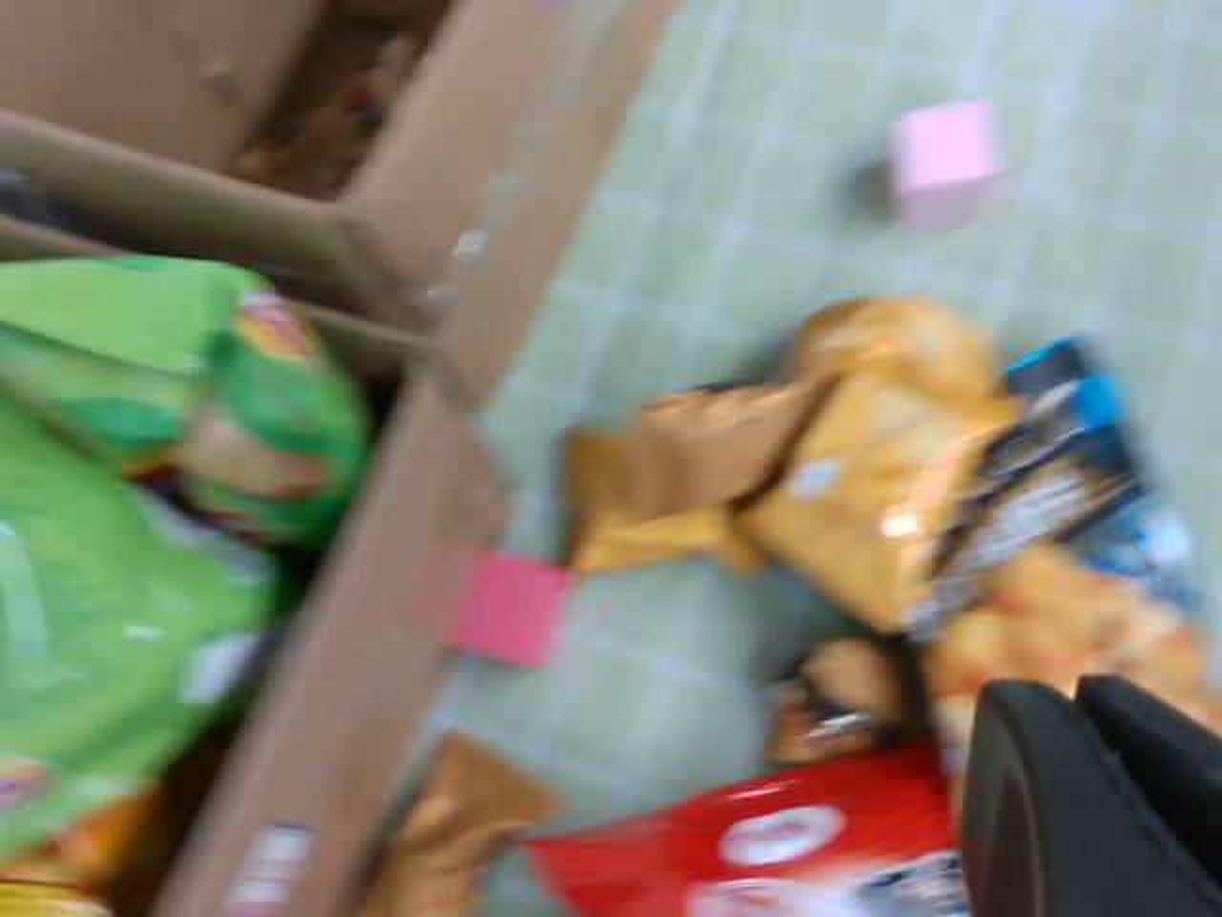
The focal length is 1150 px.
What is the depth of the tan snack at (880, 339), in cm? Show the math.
Physical span: about 8.2 cm
Opposite edges: (799, 331), (992, 351)
Apparent span = sqrt((992 - 799)^2 + (351 - 331)^2) = 194 px
Depth = focal length * physical span / apparent span = 1150 * 8.2 / 194 = 48.6 cm
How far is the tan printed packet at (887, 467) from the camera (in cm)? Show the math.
Physical span: about 9.5 cm
Opposite edges: (815, 584), (937, 389)
Apparent span = sqrt((937 - 815)^2 + (584 - 389)^2) = 230 px
Depth = focal length * physical span / apparent span = 1150 * 9.5 / 230 = 47.5 cm
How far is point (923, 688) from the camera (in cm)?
44.9
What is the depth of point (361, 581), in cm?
35.4
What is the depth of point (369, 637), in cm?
37.8
